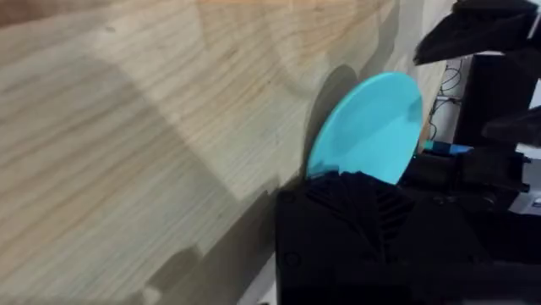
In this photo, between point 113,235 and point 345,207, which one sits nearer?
point 113,235

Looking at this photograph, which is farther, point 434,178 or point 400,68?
point 434,178

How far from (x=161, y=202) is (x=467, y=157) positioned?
0.484 meters

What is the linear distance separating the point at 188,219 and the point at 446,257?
0.107m

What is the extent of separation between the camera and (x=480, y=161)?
0.443 m

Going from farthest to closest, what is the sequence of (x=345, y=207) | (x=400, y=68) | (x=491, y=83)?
(x=491, y=83)
(x=400, y=68)
(x=345, y=207)

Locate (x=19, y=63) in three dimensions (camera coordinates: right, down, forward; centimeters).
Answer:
(-5.0, -1.8, 6.2)

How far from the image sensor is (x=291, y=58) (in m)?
0.151

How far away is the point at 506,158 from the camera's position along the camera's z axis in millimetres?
435

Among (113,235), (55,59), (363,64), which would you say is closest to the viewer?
(55,59)

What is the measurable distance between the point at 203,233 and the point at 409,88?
0.515 ft

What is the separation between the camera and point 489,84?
196.3 centimetres

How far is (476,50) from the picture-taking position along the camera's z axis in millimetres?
268

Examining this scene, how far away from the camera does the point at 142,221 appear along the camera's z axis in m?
0.095

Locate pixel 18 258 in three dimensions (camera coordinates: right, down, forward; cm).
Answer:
(-5.6, 2.3, 6.9)

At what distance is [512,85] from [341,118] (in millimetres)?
2304

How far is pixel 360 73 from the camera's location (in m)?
0.244

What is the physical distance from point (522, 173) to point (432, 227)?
1.232 ft

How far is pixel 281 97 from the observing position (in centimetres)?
15.0

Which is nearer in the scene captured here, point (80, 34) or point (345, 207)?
point (80, 34)

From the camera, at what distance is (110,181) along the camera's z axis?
0.084m

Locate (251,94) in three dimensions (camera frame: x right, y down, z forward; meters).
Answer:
(-0.007, -0.026, 0.129)

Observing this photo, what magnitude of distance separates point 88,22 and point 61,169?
1.37 inches
